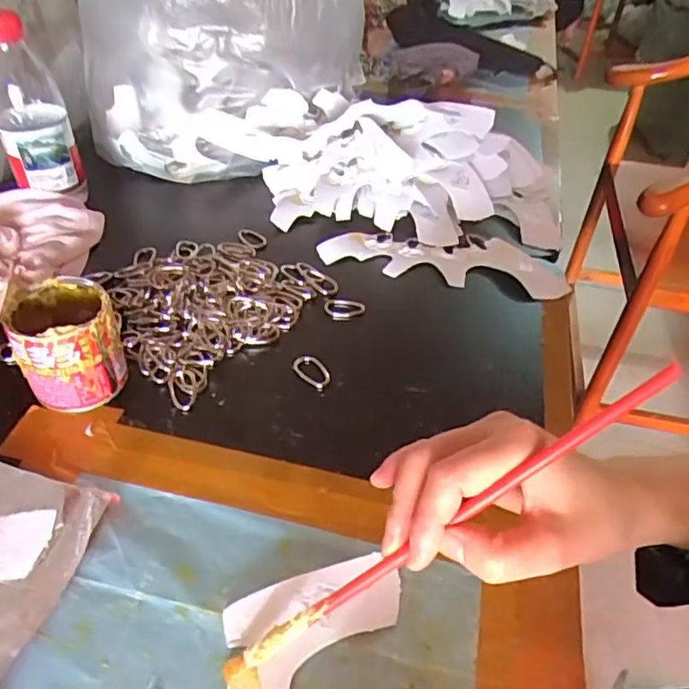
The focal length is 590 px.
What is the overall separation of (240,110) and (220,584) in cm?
46.3

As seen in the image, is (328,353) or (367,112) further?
(367,112)

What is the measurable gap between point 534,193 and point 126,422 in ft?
1.620

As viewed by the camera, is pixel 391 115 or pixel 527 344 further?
pixel 391 115

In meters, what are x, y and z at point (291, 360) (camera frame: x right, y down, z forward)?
(-0.041, 0.012, 0.459)

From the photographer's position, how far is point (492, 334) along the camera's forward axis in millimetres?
501

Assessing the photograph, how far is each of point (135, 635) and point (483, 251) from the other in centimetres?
43.2

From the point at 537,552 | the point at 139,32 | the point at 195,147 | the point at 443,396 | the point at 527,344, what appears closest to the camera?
the point at 537,552

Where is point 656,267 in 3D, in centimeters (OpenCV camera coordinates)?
(53.6, -13.1, 102.1)

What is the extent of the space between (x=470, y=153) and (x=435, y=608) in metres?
0.467

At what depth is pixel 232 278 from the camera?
19.86 inches

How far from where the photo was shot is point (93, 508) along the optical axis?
0.353 metres

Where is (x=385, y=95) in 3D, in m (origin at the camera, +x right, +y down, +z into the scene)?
(0.058, -0.356, 0.851)

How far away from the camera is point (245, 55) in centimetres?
58.1

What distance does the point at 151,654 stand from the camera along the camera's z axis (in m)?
0.302

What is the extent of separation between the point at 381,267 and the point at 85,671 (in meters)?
0.387

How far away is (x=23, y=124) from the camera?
0.527 metres

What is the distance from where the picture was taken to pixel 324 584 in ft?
1.062

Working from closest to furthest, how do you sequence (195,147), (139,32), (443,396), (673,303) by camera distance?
1. (443,396)
2. (139,32)
3. (195,147)
4. (673,303)

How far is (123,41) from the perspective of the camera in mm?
586

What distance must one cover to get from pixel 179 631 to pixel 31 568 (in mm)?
94

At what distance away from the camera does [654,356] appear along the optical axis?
160.4 cm

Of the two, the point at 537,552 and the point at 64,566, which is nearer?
the point at 537,552
